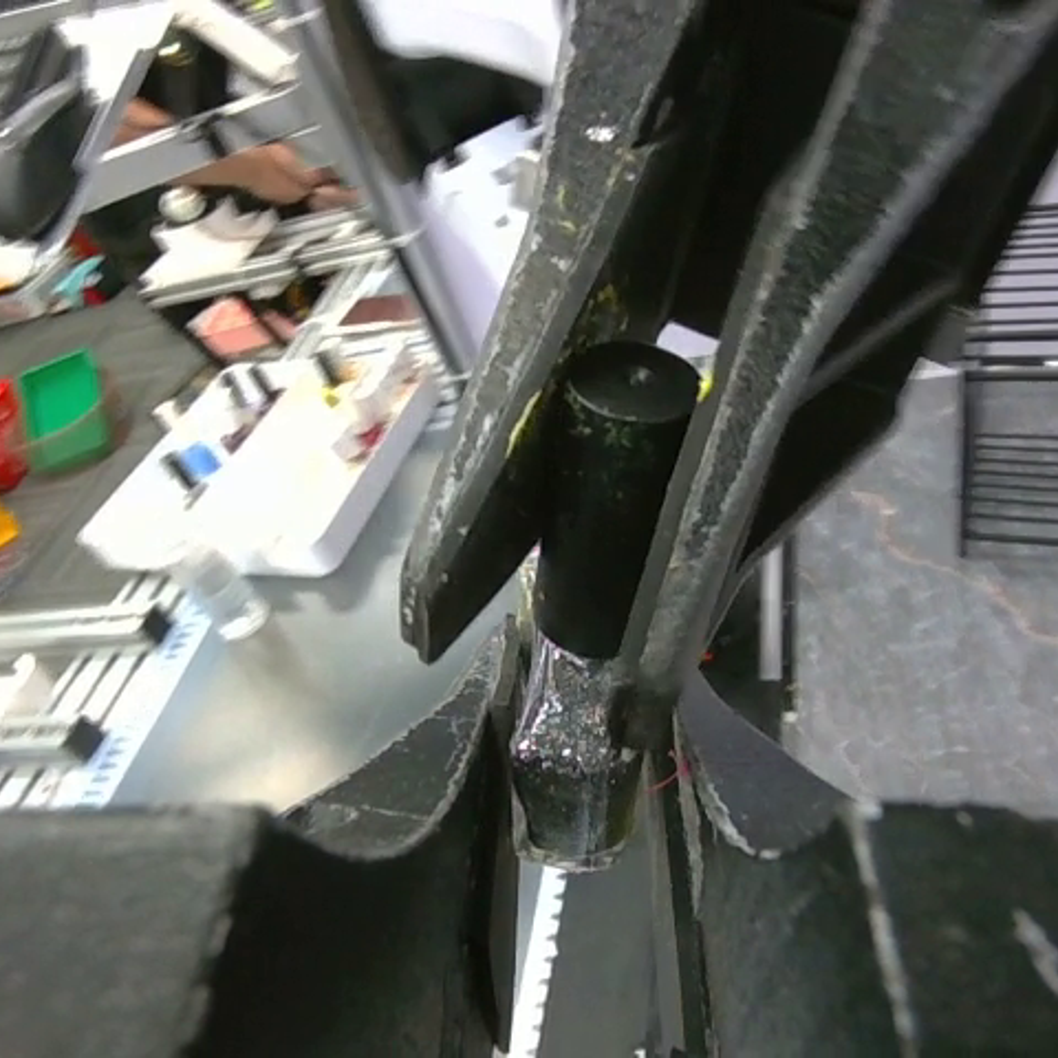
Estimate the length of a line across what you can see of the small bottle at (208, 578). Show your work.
Real span ≈ 9.1 cm
Edges: (180, 545), (254, 630)
Span in the image = √((254 - 180)² + (630 - 545)²) = 113 px
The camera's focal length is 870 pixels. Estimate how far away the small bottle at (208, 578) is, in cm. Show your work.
Distance from the camera = focal length × real span / span in the image = 870 × 9.1 / 113 = 70.1 cm
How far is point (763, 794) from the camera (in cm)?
7.9
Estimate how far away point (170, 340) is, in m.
3.120
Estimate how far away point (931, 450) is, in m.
0.633
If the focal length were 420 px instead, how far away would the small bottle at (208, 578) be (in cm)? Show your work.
Distance from the camera = focal length × real span / span in the image = 420 × 9.1 / 113 = 33.8 cm
